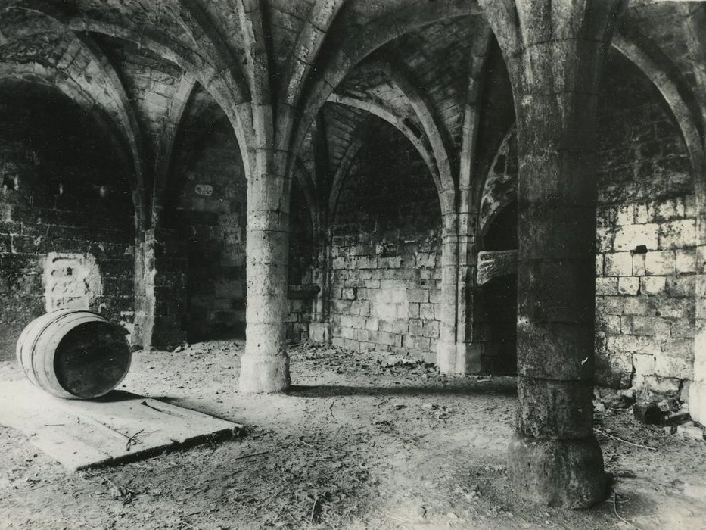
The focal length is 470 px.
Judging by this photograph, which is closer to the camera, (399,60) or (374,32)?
(374,32)

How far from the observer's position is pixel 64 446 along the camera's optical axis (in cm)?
377

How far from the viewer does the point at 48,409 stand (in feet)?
15.6

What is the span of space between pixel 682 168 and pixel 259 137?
16.6 feet

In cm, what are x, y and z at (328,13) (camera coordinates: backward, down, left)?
(-534, -284, 27)

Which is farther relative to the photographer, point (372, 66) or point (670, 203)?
point (372, 66)

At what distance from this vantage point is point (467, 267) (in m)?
7.70

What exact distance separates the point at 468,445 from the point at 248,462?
1.89 metres

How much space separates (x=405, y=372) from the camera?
778cm

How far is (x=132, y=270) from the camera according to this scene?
915 cm

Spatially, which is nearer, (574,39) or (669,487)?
(574,39)

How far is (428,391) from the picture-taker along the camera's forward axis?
6.38 m

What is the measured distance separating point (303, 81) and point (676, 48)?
4.08 m

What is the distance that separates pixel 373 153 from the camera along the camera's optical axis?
986 cm

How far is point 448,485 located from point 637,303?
4.18 meters

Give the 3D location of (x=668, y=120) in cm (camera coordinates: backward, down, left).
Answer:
(-581, -174, -380)

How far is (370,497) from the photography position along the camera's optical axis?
10.2 feet

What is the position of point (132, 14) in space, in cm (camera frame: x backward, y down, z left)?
(-588, -314, 276)

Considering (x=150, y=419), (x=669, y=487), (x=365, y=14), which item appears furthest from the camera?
(x=365, y=14)

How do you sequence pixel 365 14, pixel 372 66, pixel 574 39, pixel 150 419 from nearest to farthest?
pixel 574 39, pixel 150 419, pixel 365 14, pixel 372 66

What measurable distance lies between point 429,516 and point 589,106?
8.80 feet

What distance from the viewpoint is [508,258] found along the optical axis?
24.8 ft

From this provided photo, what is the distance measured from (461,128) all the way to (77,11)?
5.55m
